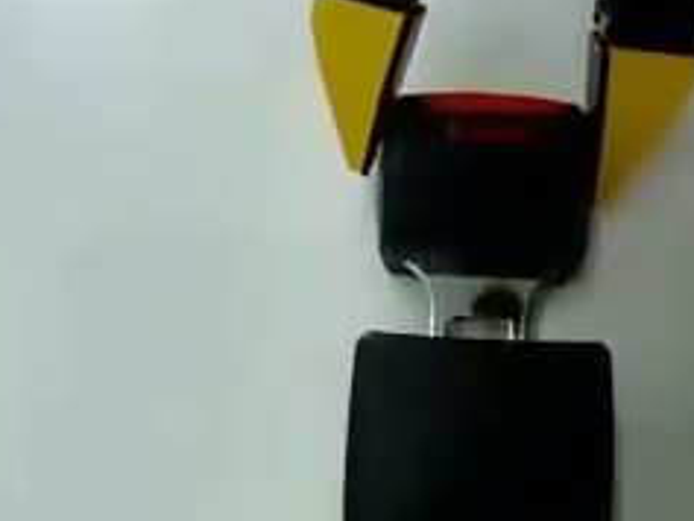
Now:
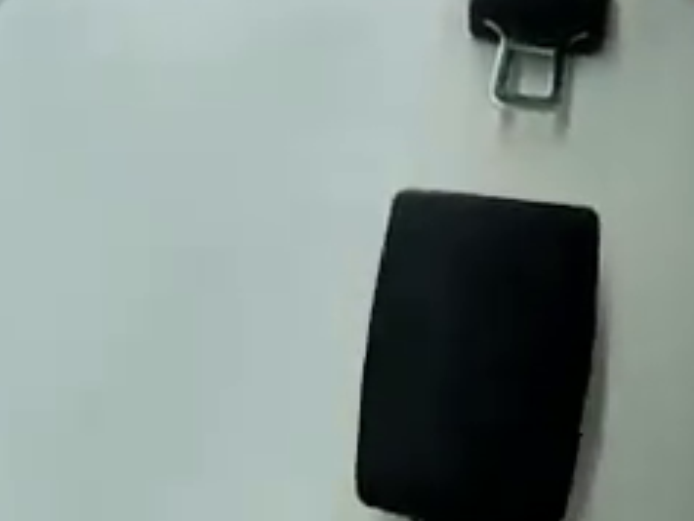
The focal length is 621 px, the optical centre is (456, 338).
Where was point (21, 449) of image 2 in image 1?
out of view
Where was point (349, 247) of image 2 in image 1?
[301, 372]
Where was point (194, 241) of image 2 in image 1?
[122, 372]
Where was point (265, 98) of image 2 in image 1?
[185, 180]
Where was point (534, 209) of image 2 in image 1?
[532, 350]
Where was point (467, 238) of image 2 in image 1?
[445, 390]
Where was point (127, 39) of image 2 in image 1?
[30, 112]
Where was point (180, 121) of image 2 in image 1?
[92, 216]
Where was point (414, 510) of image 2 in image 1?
out of view
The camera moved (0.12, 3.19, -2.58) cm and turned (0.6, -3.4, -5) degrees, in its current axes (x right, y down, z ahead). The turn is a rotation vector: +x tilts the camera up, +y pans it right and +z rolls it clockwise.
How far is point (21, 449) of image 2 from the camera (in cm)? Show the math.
Match in image 1: out of view, so can't triangulate
Estimated depth ≈ 14.7 cm
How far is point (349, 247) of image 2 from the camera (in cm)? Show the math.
Match in image 1: (301, 372)
Lens distortion: small
With the camera's turn undone = (301, 372) rotated by (-0.6, 3.4, 5) degrees = (337, 366)
Disparity in y = 366 - 247 = 119 px
Pixels from centre = 366 - 338 = 28 px
Depth = (focal length × move down - pixels from centre × move ahead) / disparity = (621 × 3.19 - 28 × (-2.58)) / 119 = (1980.99 - (-72.24)) / 119 = 2053.23 / 119 = 17.3 cm
